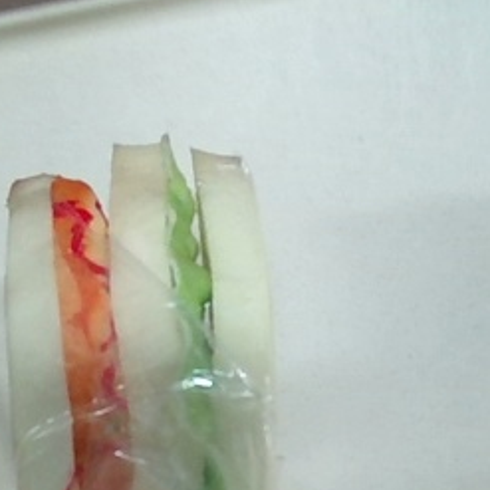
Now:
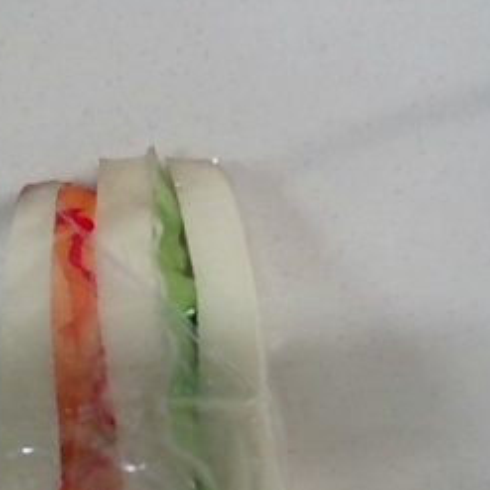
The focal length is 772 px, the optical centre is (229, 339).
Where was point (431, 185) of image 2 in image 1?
[375, 284]
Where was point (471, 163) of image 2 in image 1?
[398, 272]
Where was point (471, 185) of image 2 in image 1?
[398, 285]
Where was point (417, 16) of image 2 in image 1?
[368, 184]
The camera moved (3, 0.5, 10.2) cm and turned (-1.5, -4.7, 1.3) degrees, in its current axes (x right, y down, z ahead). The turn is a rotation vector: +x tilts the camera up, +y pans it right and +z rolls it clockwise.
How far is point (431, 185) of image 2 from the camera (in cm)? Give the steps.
Match in image 1: (375, 284)
Lens distortion: small
Corrected for the turn = (375, 284) rotated by (1.5, 4.7, -1.3) degrees = (441, 258)
Shift in y = 258 − 185 = 73 px
Pixels from centre = 258 − 339 = -81 px
Depth = (focal length × move down − pixels from centre × move ahead) / shift = (772 × 0.5 − (-81) × 10.2) / 73 = (386 − (-826.2)) / 73 = 1212.2 / 73 = 16.6 cm
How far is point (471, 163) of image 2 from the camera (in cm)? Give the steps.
Match in image 1: (398, 272)
Lens distortion: small
Corrected for the turn = (398, 272) rotated by (1.5, 4.7, -1.3) degrees = (464, 245)
Shift in y = 245 − 163 = 82 px
Pixels from centre = 245 − 339 = -94 px
Depth = (focal length × move down − pixels from centre × move ahead) / shift = (772 × 0.5 − (-94) × 10.2) / 82 = (386 − (-958.8)) / 82 = 1344.8 / 82 = 16.4 cm
